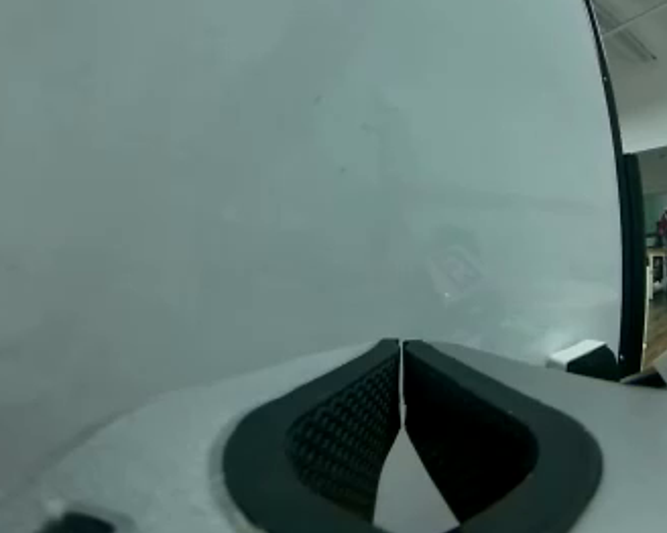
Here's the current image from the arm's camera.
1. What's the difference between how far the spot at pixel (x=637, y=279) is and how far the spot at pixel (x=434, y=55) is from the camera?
75 mm
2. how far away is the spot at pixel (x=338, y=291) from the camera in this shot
168 mm
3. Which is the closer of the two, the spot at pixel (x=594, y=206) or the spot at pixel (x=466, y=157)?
the spot at pixel (x=466, y=157)
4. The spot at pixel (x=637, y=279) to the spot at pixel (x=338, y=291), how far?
335 mm
